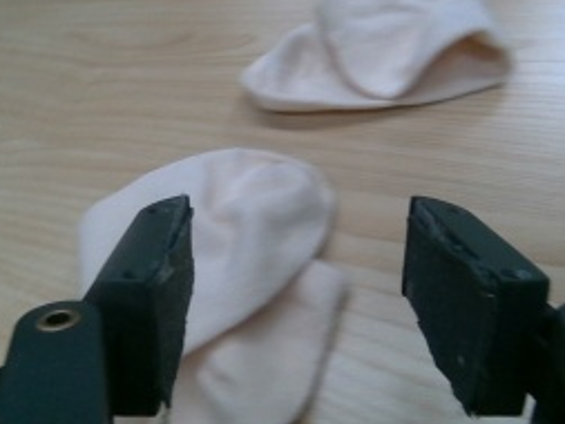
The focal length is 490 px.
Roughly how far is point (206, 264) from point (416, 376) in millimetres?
81

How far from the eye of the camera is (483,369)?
74 mm

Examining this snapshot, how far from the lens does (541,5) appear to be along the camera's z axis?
0.227 meters

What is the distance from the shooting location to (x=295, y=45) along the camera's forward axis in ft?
0.738

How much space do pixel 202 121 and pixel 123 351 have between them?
172mm

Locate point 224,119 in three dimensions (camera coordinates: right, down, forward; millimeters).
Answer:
(-27, -43, 226)

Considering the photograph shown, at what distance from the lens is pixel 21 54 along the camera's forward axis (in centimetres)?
31.4

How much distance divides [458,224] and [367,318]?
0.073 metres

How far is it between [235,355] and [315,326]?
1.07 inches

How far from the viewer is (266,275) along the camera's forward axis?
0.170 metres

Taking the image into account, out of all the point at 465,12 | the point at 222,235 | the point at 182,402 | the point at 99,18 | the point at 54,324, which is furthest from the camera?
the point at 99,18

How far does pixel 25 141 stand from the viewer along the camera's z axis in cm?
25.1

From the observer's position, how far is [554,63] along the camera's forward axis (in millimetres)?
203

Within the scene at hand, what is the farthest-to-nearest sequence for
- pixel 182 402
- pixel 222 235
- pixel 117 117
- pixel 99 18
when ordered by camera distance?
pixel 99 18 > pixel 117 117 > pixel 222 235 > pixel 182 402

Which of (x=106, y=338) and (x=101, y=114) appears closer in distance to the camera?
(x=106, y=338)

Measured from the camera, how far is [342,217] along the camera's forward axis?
7.01 inches

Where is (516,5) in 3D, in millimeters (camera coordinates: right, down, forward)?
(110, -97, 230)

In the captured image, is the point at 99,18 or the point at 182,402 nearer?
the point at 182,402

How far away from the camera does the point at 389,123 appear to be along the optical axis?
0.660ft

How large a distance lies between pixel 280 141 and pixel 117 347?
0.150 metres

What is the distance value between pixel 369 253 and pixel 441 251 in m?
0.083

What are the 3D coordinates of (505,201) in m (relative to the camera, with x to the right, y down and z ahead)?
(0.075, -0.003, 0.168)

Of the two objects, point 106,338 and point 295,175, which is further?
point 295,175
